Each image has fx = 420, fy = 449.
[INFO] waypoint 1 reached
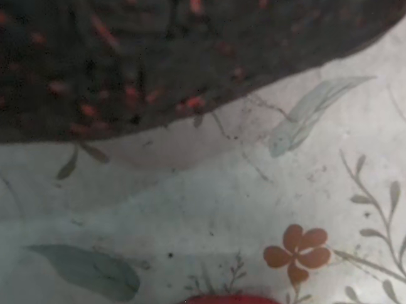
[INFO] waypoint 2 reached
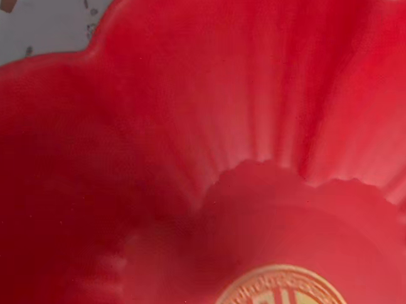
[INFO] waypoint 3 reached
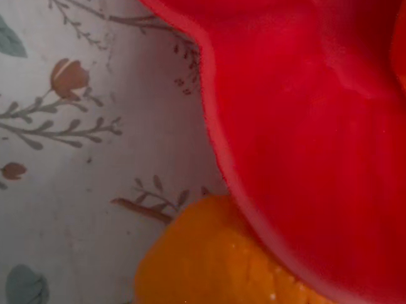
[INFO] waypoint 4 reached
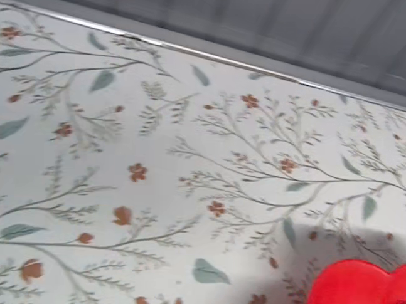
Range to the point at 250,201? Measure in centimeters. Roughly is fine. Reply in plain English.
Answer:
The distance from the camera to the point at 250,201 is 38 cm.
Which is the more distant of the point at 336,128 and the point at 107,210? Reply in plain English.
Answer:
Checking the point at 336,128 against the point at 107,210, the farther from the camera turns out to be the point at 336,128.
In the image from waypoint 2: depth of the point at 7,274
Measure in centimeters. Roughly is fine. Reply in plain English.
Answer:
Looking through the camera, the point at 7,274 is about 13 cm away.
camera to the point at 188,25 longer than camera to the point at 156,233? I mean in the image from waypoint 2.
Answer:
No.
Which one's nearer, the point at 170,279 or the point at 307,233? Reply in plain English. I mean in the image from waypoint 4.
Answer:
Looking at the point at 170,279 and the point at 307,233, what sits nearer the lens is the point at 170,279.
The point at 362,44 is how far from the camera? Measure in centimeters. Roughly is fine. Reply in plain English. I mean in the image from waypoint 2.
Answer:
Looking through the camera, the point at 362,44 is about 13 cm away.
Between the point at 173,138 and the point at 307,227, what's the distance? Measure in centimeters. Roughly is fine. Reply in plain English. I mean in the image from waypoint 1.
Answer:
The distance from the point at 173,138 to the point at 307,227 is 5 cm.
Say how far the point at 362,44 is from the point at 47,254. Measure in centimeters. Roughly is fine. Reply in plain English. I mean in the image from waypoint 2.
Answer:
The distance separating the point at 362,44 and the point at 47,254 is roughly 12 cm.
